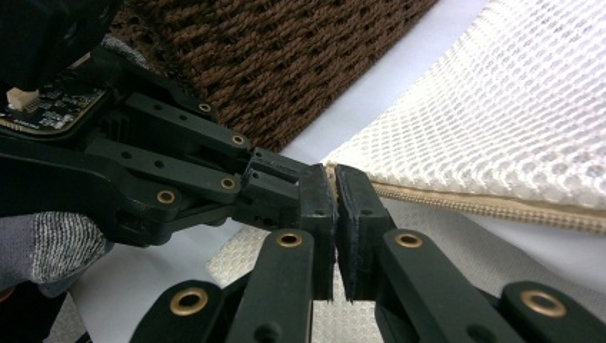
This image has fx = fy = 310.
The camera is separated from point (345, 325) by 12.2 cm.
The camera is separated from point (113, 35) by 16.4 cm.
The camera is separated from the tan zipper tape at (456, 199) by 8.0 cm.
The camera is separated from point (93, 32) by 9.4 cm.
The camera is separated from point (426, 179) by 8.5 cm.
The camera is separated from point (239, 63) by 16.1 cm.
